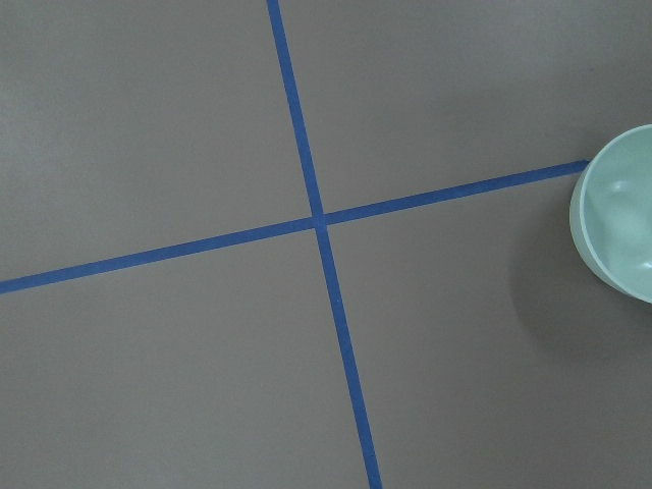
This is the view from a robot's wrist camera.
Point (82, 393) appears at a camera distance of fifteen inches.
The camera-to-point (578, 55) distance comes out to sixteen inches.
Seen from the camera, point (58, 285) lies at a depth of fifteen inches.
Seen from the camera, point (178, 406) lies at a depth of fifteen inches.
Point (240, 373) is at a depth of fifteen inches.
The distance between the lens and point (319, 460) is fifteen inches.
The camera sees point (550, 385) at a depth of fifteen inches.
